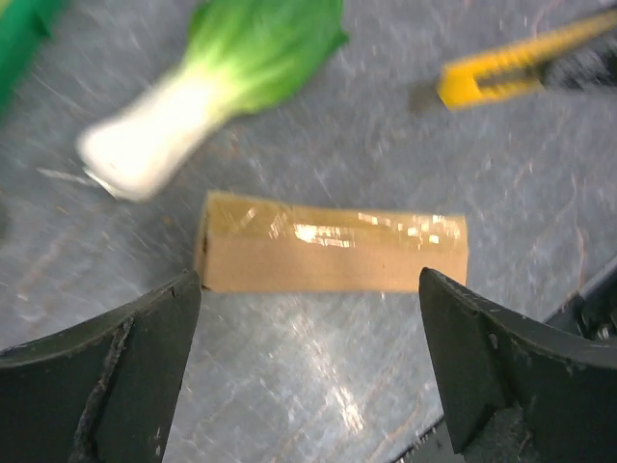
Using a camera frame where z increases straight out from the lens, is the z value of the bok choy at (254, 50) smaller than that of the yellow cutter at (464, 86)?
no

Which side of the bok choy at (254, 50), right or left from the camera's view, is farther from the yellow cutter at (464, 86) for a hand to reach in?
left

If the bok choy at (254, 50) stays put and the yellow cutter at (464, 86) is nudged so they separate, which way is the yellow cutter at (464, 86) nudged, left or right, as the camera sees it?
right

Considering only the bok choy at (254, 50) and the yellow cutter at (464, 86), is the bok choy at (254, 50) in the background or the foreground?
the background

